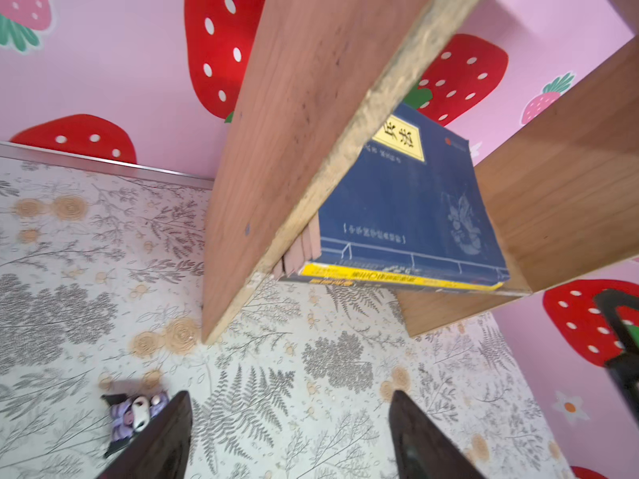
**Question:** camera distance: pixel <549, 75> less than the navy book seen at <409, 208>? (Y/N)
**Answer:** N

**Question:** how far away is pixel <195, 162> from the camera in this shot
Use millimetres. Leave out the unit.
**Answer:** 456

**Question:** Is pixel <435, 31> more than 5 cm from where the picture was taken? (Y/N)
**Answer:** Y

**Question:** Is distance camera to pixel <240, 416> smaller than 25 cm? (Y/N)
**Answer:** N

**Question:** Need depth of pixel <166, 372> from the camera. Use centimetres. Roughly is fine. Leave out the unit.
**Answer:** 30

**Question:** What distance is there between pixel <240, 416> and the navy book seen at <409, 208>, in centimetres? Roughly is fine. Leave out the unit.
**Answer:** 30

